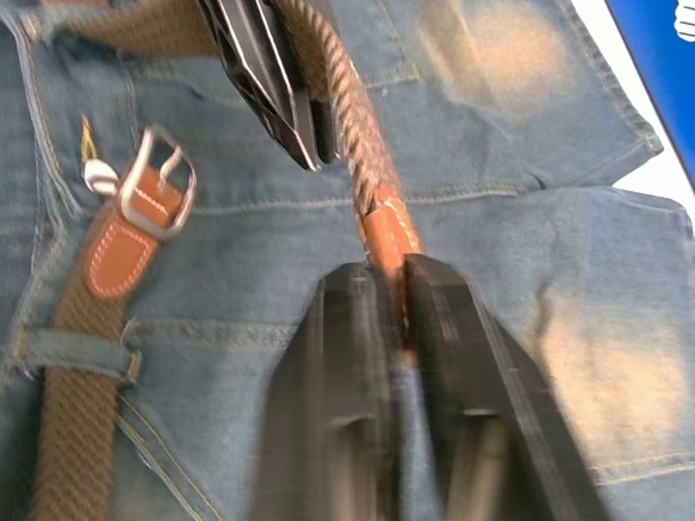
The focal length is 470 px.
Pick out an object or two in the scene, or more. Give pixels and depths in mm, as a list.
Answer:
- buckle (157, 193): 211 mm

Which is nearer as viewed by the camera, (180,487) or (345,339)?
(345,339)

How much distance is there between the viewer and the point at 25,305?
0.596 feet

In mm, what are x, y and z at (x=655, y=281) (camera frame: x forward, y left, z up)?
(347, -230, -16)

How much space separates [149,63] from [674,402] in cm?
39.2

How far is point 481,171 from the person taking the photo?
0.317 meters

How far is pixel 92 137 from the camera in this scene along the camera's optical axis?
0.216 meters

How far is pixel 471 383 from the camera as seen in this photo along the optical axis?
0.208 ft

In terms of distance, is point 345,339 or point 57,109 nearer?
point 345,339

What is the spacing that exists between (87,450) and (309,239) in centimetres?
13.6

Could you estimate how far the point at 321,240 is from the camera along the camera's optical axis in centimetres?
25.4

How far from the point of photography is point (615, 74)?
1.462ft

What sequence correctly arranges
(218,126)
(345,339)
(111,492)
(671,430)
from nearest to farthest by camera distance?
(345,339)
(111,492)
(218,126)
(671,430)

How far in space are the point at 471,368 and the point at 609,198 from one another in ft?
1.128

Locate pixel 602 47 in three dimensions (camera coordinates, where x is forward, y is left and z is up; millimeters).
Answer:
(445, -248, 207)

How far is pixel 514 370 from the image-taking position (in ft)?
0.218

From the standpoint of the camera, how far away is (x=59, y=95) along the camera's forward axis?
21.4 centimetres

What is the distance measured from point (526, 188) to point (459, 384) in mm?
290
